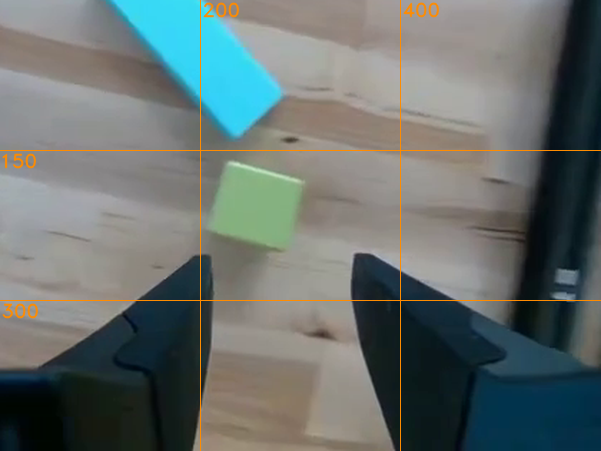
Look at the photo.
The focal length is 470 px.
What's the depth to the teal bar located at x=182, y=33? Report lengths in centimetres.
I'd say 19.3 centimetres.
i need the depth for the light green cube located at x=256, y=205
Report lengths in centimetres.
18.3 centimetres from the camera.
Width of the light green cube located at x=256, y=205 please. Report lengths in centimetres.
Close to 3.3 centimetres.
